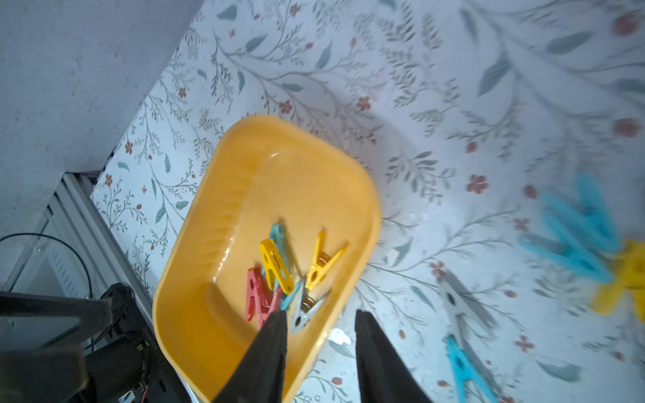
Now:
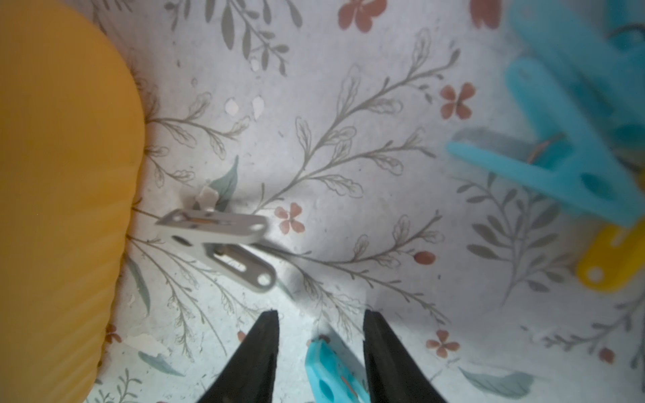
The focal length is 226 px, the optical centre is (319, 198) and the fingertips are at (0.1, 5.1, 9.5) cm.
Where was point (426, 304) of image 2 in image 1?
[513, 319]
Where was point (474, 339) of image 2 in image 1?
[542, 342]
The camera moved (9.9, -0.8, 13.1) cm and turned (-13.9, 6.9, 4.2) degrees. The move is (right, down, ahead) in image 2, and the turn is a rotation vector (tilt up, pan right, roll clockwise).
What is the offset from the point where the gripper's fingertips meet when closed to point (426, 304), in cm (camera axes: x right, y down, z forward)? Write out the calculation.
Same point in image 1: (513, 319)
Lens distortion: small, but non-square pixels can throw off triangulation
Estimated depth ≈ 9.7 cm
Right of the camera ≈ 4.6 cm
Down from the camera ≈ 4.3 cm
Offset = (right, down, depth) − fingertips = (4.6, 4.3, 9.7) − (0.1, 5.1, 9.5) = (4.5, -0.8, 0.2) cm
Is that point where the fingertips would close? maybe
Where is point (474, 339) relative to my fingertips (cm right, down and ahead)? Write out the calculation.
Same point in image 1: (542, 342)
Lens distortion: small, but non-square pixels can throw off triangulation
Estimated depth ≈ 9.6 cm
Right of the camera ≈ 6.6 cm
Down from the camera ≈ 5.6 cm
Offset = (right, down, depth) − fingertips = (6.6, 5.6, 9.6) − (0.1, 5.1, 9.5) = (6.5, 0.5, 0.1) cm
Is that point where the fingertips would close? no
